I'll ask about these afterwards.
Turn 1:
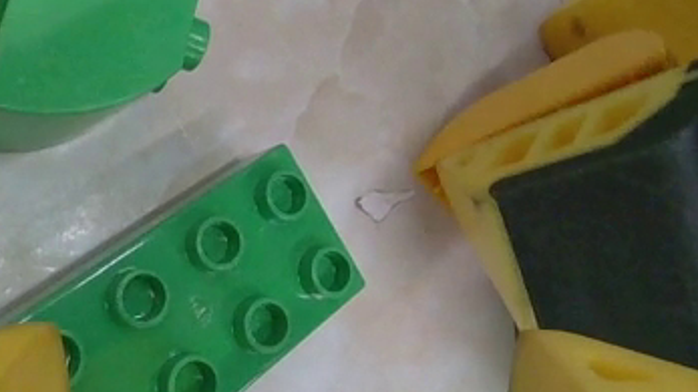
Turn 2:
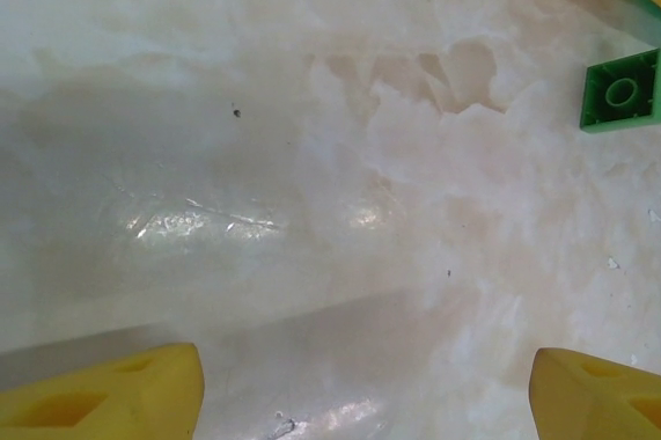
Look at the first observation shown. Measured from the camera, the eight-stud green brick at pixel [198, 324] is 13.2 centimeters away.
